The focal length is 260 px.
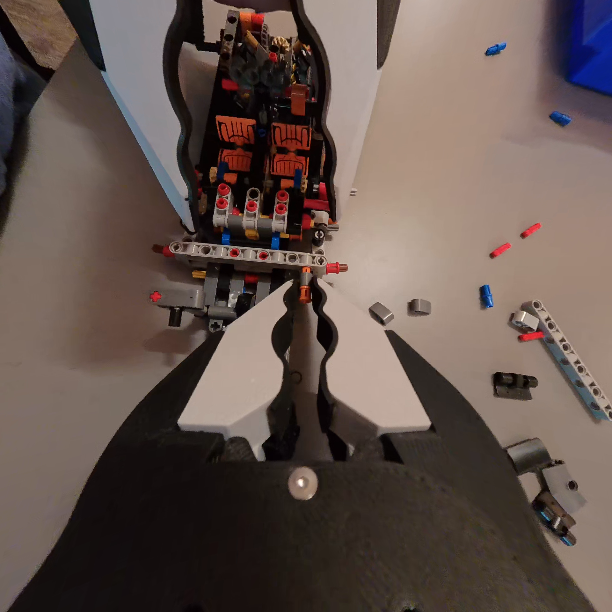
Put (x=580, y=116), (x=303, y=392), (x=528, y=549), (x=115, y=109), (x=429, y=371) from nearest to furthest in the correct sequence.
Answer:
(x=528, y=549), (x=429, y=371), (x=303, y=392), (x=115, y=109), (x=580, y=116)

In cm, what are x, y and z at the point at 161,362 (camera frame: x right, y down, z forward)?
(-8.5, 3.3, 15.1)

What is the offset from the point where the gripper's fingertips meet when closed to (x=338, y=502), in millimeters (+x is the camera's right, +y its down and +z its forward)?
(5, 51, -106)

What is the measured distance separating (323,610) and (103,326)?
17.1 cm

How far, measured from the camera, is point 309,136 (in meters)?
0.15

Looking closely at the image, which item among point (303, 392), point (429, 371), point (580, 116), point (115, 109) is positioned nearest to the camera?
point (429, 371)

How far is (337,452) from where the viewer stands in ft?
0.49

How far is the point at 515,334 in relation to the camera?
0.577ft

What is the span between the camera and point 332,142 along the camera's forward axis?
0.361ft

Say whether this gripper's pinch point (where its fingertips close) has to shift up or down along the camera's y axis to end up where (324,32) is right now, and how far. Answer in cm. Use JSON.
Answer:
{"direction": "up", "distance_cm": 7.8}

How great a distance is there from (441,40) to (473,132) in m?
0.10

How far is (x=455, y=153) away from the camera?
0.20 metres

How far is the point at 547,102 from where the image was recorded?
0.729 feet

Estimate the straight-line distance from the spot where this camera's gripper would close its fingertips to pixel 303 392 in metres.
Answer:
0.07

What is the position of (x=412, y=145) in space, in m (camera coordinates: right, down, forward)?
(0.083, -0.125, 0.200)

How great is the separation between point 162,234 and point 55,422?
121 mm

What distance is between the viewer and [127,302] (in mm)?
156

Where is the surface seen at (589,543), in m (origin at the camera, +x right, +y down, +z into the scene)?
(0.169, 0.141, 0.153)

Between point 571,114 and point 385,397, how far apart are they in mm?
319

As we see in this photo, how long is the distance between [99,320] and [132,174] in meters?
0.10

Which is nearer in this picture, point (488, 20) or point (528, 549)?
point (528, 549)

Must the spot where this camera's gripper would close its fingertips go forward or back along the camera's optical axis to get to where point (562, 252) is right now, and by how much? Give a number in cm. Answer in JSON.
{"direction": "forward", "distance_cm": 4.1}

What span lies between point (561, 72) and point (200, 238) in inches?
13.67

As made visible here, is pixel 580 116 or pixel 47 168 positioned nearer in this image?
pixel 47 168

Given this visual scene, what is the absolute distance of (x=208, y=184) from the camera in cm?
15.5

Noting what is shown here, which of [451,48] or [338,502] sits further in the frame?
[451,48]

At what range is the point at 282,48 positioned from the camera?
0.17 metres
